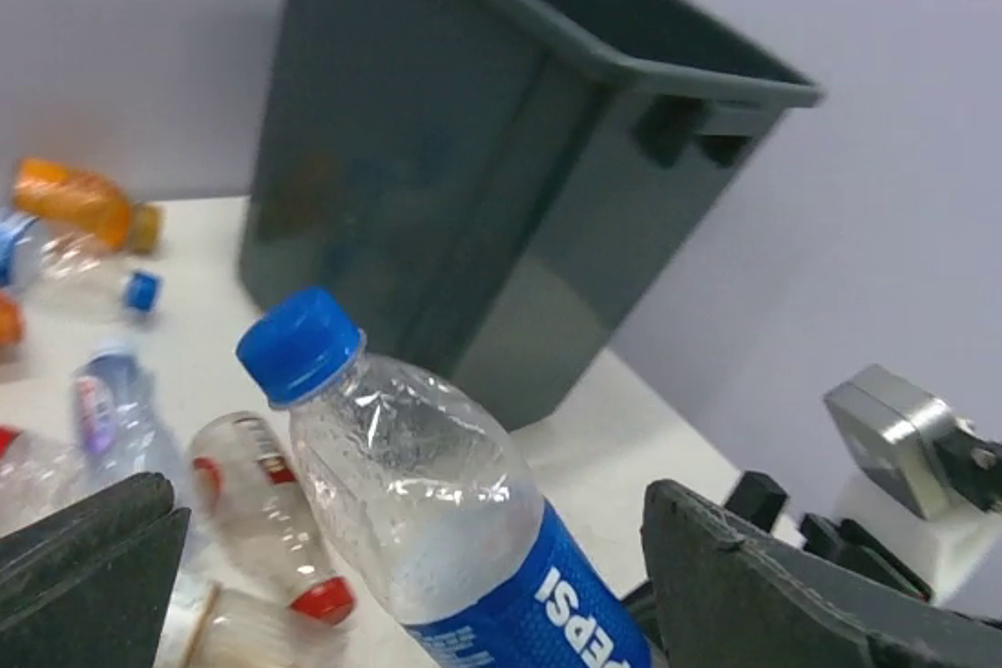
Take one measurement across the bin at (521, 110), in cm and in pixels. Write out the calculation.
Real size: about 32.3 cm
Opposite edges: (278, 53), (676, 249)
Size in pixels = sqrt((676 - 278)^2 + (249 - 53)^2) = 444 px
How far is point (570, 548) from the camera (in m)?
0.25
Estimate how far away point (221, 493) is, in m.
0.50
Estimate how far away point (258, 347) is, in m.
0.20
